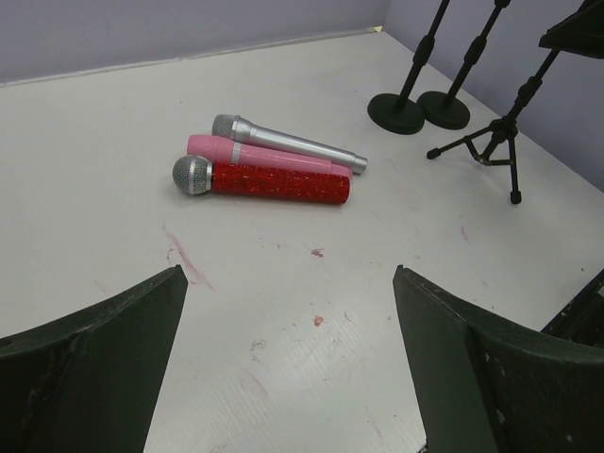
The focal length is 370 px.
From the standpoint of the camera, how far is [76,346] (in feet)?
0.261

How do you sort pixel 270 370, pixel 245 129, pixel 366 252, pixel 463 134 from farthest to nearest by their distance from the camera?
1. pixel 463 134
2. pixel 245 129
3. pixel 366 252
4. pixel 270 370

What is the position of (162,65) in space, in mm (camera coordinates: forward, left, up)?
(659, 255, 297)

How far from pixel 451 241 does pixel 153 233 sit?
403 mm

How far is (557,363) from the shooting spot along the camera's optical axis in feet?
0.179

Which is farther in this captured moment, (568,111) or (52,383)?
(568,111)

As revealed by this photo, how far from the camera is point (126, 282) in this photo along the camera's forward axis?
399mm

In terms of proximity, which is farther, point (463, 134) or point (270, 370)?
point (463, 134)

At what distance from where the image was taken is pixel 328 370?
38.3cm

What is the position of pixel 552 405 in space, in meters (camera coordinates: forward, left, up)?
(0.056, -0.038, -0.027)

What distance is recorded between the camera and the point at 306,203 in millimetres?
521

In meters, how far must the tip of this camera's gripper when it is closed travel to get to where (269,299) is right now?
0.279

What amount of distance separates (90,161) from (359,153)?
398mm

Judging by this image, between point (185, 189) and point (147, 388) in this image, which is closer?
point (147, 388)

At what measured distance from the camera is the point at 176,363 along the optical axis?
35.9 cm

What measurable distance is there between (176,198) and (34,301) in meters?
0.191

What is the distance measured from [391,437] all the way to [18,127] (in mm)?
609

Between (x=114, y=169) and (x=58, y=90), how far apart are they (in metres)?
0.201

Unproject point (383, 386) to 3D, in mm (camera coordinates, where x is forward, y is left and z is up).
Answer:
(383, -83, -162)

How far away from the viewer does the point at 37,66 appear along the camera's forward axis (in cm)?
57.1

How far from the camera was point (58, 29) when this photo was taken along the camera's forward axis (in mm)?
555

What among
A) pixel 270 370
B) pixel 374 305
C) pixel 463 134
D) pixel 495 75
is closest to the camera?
pixel 270 370

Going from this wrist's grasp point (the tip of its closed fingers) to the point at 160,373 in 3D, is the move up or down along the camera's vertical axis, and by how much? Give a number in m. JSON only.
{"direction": "down", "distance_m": 0.030}

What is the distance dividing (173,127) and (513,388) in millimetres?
583

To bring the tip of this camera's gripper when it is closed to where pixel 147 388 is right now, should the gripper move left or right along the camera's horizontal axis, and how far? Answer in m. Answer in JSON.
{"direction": "left", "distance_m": 0.043}

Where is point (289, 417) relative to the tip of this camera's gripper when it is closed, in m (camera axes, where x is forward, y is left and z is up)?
(0.200, 0.008, -0.158)

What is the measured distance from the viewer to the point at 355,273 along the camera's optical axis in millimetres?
464
